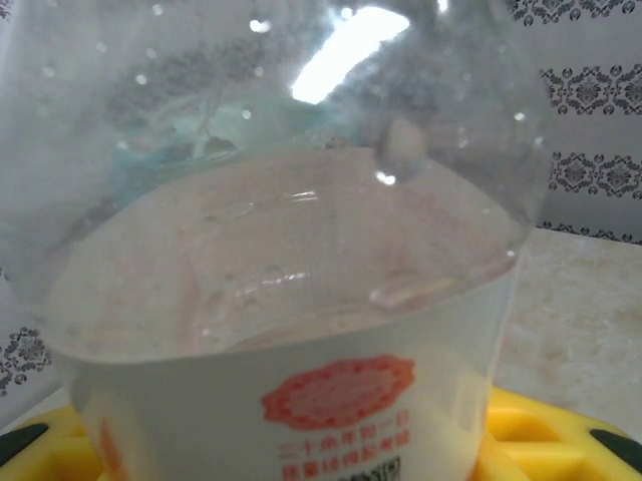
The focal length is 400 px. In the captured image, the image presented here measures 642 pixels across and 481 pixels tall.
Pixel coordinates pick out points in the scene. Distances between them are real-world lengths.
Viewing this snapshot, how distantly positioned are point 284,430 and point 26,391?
653 mm

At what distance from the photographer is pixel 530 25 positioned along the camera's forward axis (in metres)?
0.588

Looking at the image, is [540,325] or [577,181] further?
[577,181]

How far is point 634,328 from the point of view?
0.455 m

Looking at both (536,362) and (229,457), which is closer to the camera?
(229,457)

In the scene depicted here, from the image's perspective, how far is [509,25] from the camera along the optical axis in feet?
1.982

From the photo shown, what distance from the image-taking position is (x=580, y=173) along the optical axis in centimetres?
64.6

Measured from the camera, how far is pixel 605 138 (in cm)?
59.9

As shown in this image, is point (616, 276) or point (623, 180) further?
point (623, 180)

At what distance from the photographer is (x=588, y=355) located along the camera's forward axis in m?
0.437

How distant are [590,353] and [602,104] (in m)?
0.379

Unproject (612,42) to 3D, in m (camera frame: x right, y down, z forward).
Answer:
(0.412, -0.278, 0.540)

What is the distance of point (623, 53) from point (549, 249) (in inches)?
11.25

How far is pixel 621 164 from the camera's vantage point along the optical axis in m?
0.604

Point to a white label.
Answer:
(301, 301)

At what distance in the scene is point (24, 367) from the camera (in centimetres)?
52.5

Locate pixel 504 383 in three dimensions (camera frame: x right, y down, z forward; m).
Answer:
(0.208, 0.153, 0.429)

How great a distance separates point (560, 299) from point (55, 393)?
70.1 centimetres
